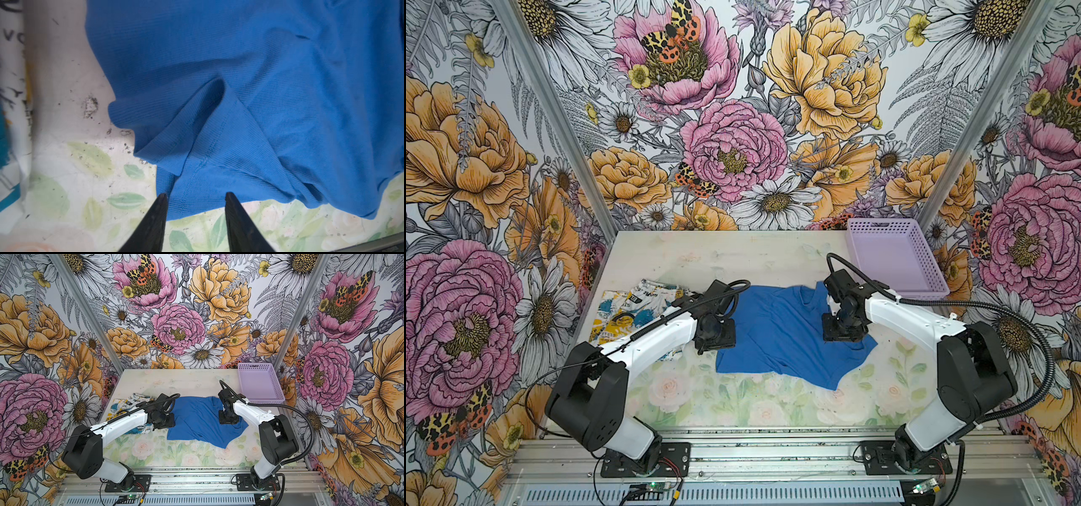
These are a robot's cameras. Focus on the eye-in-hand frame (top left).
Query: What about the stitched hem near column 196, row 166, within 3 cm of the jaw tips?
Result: no
